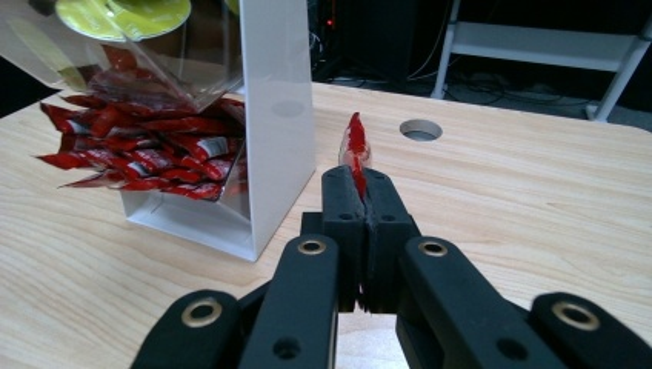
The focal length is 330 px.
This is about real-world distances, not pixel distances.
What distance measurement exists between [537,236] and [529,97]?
181.8 centimetres

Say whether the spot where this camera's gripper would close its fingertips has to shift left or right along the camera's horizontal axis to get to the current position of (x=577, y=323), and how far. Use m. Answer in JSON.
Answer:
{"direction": "right", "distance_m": 0.033}

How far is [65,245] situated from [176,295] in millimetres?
126

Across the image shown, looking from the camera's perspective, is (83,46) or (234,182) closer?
(83,46)

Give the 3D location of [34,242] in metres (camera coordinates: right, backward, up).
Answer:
(-0.255, -0.291, -0.050)

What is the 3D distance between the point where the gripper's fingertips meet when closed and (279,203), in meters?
0.17

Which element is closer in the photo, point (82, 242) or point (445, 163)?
point (82, 242)

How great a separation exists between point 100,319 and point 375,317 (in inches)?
7.58

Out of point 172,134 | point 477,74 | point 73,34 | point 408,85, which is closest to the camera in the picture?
point 73,34

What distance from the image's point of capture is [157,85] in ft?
0.58

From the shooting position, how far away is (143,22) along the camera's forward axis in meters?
0.14

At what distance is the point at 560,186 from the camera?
316 millimetres

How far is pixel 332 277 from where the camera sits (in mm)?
65

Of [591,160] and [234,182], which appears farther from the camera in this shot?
[591,160]

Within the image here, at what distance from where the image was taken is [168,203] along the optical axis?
31.5 cm

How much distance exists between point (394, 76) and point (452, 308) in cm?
168.2

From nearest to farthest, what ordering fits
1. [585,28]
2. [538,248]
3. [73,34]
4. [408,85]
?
[73,34]
[538,248]
[585,28]
[408,85]

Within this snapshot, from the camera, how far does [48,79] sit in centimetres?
21.2

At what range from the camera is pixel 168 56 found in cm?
15.4

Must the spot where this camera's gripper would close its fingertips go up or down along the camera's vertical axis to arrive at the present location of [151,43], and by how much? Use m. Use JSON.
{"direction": "up", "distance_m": 0.071}

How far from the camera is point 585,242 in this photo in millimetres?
266

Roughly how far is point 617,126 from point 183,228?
0.49 metres

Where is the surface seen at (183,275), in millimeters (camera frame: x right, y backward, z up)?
(-109, -257, -70)

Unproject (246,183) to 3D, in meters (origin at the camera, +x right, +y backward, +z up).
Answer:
(-0.056, -0.242, 0.001)

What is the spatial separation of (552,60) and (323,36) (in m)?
1.14

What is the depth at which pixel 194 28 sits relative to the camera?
167 mm

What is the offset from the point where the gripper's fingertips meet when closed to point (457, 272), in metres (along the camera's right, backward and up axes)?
(0.017, 0.047, -0.009)
